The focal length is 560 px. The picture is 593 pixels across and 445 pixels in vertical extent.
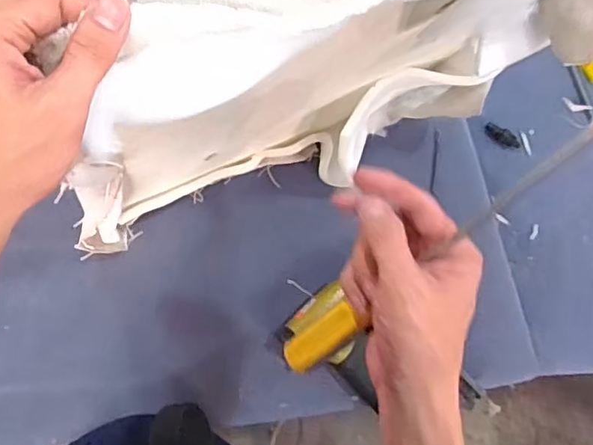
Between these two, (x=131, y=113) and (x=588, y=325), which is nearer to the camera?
(x=131, y=113)

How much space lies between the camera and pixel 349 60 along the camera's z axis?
46.9 centimetres

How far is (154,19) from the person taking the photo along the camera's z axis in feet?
0.82

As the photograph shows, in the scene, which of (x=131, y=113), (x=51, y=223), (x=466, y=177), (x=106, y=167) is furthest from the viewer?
(x=466, y=177)

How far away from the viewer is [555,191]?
31.06 inches

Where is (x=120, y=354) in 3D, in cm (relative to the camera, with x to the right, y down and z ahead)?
(-20.1, 14.6, 62.8)

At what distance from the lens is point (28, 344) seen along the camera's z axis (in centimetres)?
60.4

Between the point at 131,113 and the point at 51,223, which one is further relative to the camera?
the point at 51,223

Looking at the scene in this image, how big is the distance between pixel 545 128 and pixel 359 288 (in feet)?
1.78

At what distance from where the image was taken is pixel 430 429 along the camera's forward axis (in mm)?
349

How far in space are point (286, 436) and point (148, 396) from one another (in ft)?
2.75

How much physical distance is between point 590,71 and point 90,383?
77.2 cm

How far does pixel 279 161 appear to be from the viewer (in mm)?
670

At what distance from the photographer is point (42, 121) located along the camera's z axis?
8.49 inches

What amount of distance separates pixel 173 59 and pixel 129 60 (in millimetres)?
23

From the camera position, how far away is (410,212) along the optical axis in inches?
14.28

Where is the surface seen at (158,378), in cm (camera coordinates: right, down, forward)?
(-15.6, 17.1, 63.1)

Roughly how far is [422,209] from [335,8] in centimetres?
13.2

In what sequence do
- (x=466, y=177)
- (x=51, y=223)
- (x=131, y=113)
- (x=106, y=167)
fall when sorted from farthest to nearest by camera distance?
(x=466, y=177) → (x=51, y=223) → (x=106, y=167) → (x=131, y=113)

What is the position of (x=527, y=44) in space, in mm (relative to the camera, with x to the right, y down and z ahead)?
(186, -150, 490)

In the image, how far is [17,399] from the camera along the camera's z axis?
59.9 cm

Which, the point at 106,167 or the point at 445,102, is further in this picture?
the point at 445,102
